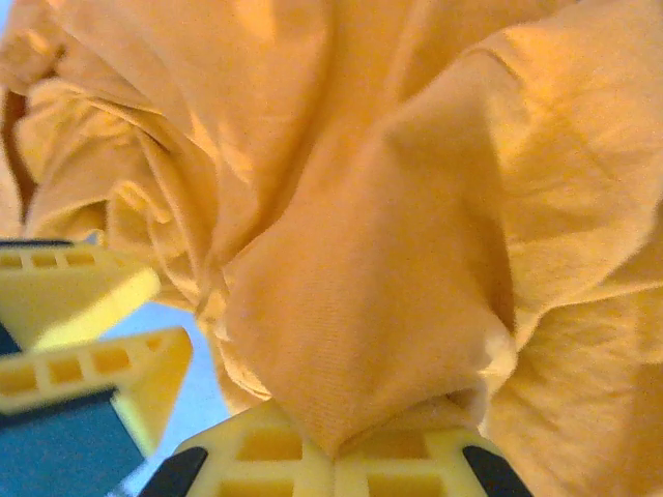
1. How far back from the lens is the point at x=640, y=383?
143mm
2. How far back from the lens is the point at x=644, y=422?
142mm
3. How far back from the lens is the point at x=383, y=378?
76mm
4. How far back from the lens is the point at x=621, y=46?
125mm
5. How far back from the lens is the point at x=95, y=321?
164mm
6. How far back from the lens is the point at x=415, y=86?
173mm
